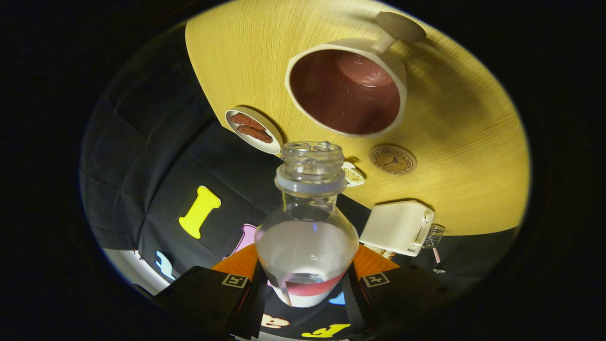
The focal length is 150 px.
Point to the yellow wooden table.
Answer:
(473,142)

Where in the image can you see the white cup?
(396, 71)

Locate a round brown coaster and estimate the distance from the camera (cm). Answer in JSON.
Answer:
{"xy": [392, 159], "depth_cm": 26.3}

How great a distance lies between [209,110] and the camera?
70.4 centimetres

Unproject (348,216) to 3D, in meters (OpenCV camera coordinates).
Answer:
(0.187, 0.202, 0.657)

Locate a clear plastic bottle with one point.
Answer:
[307, 222]

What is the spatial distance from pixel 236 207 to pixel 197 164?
37.0 centimetres

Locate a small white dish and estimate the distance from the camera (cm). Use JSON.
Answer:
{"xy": [277, 142], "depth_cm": 42.7}

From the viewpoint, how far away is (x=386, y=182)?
0.362 metres

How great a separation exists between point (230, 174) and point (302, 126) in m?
0.521

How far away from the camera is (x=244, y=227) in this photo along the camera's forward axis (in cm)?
62.3

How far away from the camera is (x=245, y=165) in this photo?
704 mm

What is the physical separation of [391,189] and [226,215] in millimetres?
679

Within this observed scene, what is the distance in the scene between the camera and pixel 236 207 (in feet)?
2.122

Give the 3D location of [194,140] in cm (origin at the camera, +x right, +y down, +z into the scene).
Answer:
(-67.1, -25.1, 73.3)

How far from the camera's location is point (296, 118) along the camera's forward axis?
12.23 inches

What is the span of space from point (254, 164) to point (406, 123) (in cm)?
66.0

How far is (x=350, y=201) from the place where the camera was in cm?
67.6

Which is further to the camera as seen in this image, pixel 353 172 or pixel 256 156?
pixel 256 156

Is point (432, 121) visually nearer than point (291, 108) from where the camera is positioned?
Yes

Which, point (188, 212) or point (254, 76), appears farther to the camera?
point (188, 212)

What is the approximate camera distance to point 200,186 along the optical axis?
0.665 meters
